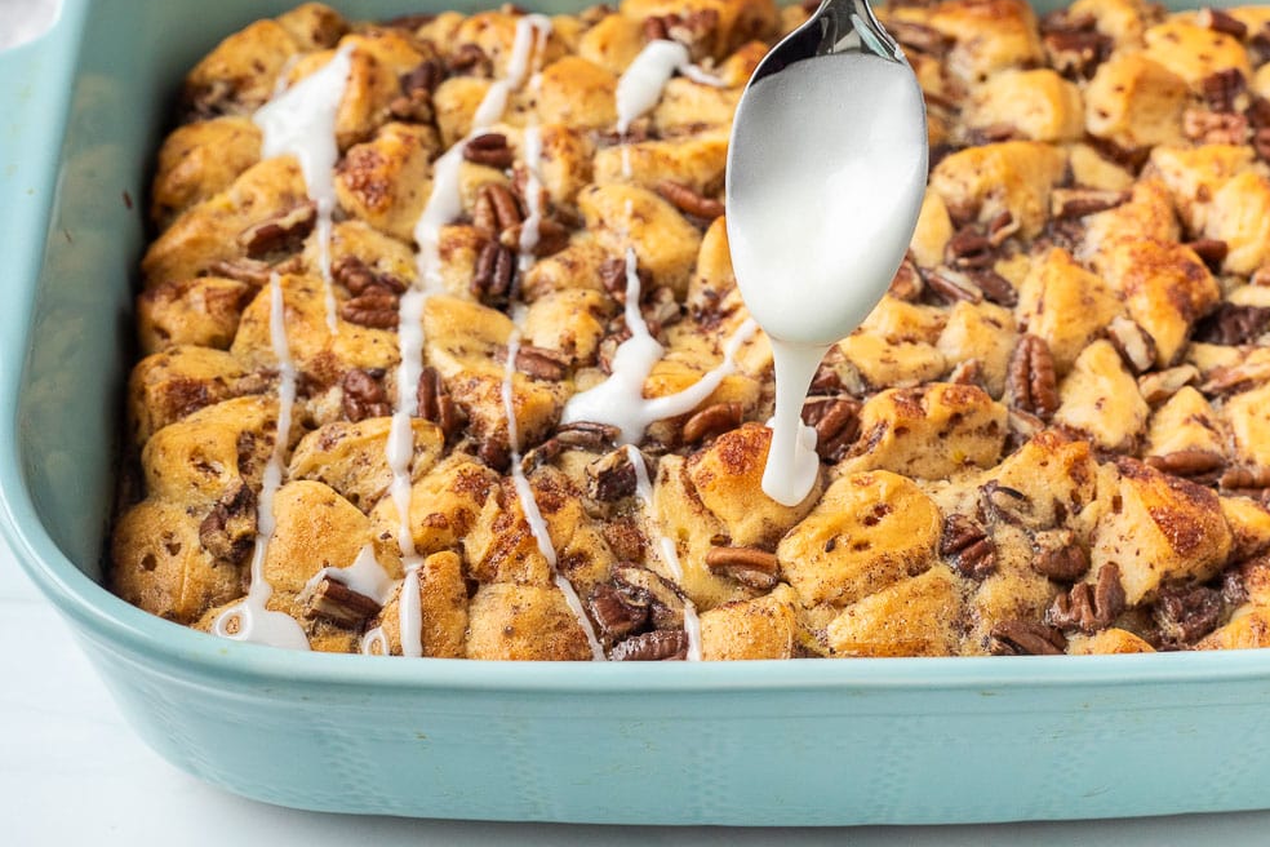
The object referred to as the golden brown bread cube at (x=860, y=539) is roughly 34 millimeters long.
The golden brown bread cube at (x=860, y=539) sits 461 millimeters from the camera.
